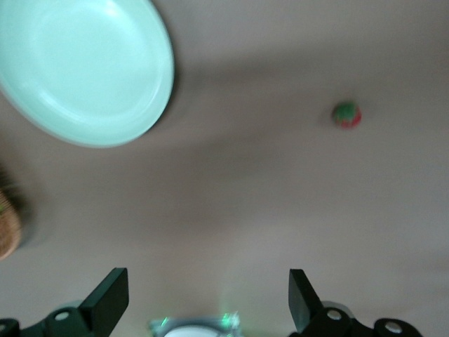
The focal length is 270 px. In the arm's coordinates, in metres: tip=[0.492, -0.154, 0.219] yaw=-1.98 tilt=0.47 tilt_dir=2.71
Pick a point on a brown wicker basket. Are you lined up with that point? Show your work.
Brown wicker basket: at (10, 220)
Where the gripper would land: (219, 128)
Offset right in the picture ≈ -0.308 m
Offset up in the picture ≈ -0.120 m
Picture right, in the arm's axes = (cos(yaw), sin(yaw)) = (cos(-1.98), sin(-1.98)) = (-0.398, -0.917)
Picture up, in the arm's axes = (-sin(yaw), cos(yaw)) = (0.917, -0.398)
Move = offset right · picture right + offset up · picture up = -0.308 · (-0.398, -0.917) + (-0.120) · (0.917, -0.398) = (0.013, 0.330) m
Target = tip + move = (0.492, -0.154) + (0.013, 0.330) = (0.505, 0.176) m
Distance to move = √(0.013² + 0.330²) = 0.330 m
Lined up (within 0.02 m)? 0.330 ≥ 0.02, so no
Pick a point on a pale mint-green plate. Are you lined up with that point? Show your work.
Pale mint-green plate: at (88, 64)
Where the gripper would land: (219, 128)
Offset right in the picture ≈ -0.150 m
Offset up in the picture ≈ 0.083 m
Picture right, in the arm's axes = (cos(yaw), sin(yaw)) = (cos(-1.98), sin(-1.98)) = (-0.398, -0.917)
Picture up, in the arm's axes = (-sin(yaw), cos(yaw)) = (0.917, -0.398)
Move = offset right · picture right + offset up · picture up = -0.150 · (-0.398, -0.917) + 0.083 · (0.917, -0.398) = (0.136, 0.105) m
Target = tip + move = (0.492, -0.154) + (0.136, 0.105) = (0.628, -0.049) m
Distance to move = √(0.136² + 0.105²) = 0.172 m
Lined up (within 0.02 m)? 0.172 ≥ 0.02, so no
